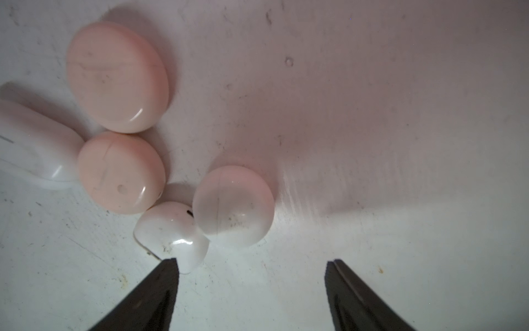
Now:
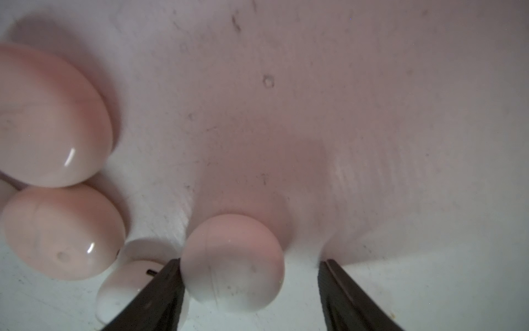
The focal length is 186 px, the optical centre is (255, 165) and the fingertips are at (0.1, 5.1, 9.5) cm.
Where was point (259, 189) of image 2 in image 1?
[276, 148]
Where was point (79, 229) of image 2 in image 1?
[136, 168]
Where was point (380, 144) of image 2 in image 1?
[370, 115]
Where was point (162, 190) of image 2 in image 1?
[198, 146]
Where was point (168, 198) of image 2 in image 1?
[202, 153]
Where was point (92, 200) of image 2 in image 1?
[147, 149]
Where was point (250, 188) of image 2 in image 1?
[268, 147]
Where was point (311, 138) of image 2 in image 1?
[318, 107]
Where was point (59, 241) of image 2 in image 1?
[121, 175]
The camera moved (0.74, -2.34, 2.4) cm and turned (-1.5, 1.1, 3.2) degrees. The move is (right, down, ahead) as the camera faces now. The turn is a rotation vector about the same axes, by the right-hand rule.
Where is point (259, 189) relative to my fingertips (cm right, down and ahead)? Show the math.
Same point in image 1: (276, 148)
Lens distortion: small, but non-square pixels can throw off triangulation
Estimated depth ≈ 8.8 cm
Right of the camera = (x - centre x) × depth / focal length = (259 - 255) × 8.8 / 186 = 0.2 cm
Down from the camera = (y - centre y) × depth / focal length = (189 - 165) × 8.8 / 186 = 1.1 cm
From the fingertips = (right, down, depth) - fingertips = (0.2, 1.1, 8.8) - (0.1, 5.1, 9.5) = (0.1, -4.0, -0.7) cm
Is that point where the fingertips would close? no
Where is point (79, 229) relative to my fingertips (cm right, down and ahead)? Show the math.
Same point in image 1: (136, 168)
Lens distortion: small
With the camera's turn undone = (136, 168) rotated by (1.5, -1.1, -3.2) degrees = (131, 170)
Disparity in y = 170 - 229 = -59 px
Pixels from centre = 170 - 165 = 5 px
Depth = (focal length × move down - pixels from centre × move ahead) / disparity = (186 × (-2.34) - 5 × 2.4) / (-59) = (-435.24 - 12) / (-59) = -447.24 / (-59) = 7.6 cm
Right of the camera = (x - centre x) × depth / focal length = (79 - 255) × 7.6 / 186 = -7.2 cm
Down from the camera = (y - centre y) × depth / focal length = (229 - 165) × 7.6 / 186 = 2.6 cm
From the fingertips = (right, down, depth) - fingertips = (-7.2, 2.6, 7.6) - (0.1, 5.1, 9.5) = (-7.3, -2.5, -1.9) cm
Is that point where the fingertips would close? no
